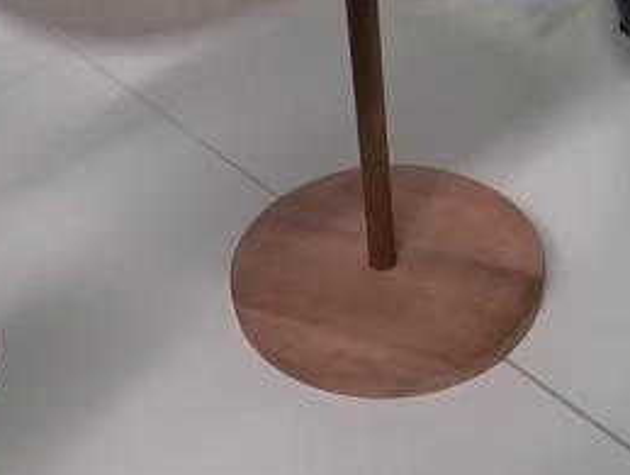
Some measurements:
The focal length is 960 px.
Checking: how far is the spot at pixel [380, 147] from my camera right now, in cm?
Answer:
40.6 cm.
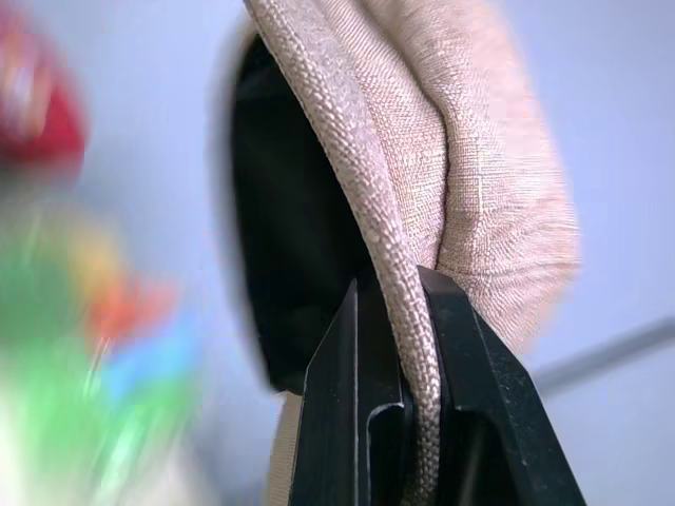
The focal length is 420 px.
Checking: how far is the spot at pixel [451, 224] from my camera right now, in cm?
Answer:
10.6 cm.
